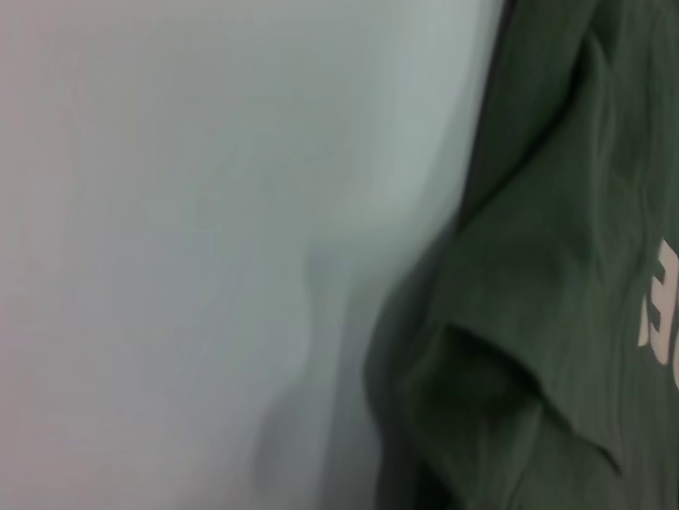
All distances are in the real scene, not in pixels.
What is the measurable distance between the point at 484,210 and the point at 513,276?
0.019 meters

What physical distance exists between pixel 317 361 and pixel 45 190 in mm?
69

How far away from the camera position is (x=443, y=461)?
0.572 ft

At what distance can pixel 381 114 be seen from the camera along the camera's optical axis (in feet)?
0.584

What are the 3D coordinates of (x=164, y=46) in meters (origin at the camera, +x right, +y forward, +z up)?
(-0.029, 0.129, 0.034)

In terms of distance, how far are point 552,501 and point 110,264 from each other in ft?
0.569

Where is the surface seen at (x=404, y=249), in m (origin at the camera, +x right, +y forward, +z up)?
(0.015, 0.186, 0.001)

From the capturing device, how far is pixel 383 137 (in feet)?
0.588

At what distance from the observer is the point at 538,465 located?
230 millimetres

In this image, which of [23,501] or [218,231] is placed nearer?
[23,501]

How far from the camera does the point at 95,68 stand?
0.389 feet

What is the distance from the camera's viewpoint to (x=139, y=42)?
0.409ft

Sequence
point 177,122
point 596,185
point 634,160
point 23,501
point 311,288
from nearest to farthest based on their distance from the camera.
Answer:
point 23,501 < point 177,122 < point 311,288 < point 596,185 < point 634,160

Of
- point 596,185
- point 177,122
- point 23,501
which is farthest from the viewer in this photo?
point 596,185

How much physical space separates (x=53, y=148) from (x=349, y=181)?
0.071 meters

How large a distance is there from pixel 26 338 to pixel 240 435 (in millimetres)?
47

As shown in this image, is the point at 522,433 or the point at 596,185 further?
the point at 596,185

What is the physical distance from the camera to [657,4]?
12.71 inches

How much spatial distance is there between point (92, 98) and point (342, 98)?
0.063 meters

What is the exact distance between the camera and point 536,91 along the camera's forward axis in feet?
0.716

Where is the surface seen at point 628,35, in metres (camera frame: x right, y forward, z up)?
(0.102, 0.278, 0.078)

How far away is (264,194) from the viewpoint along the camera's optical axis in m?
0.148

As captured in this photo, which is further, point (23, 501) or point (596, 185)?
point (596, 185)
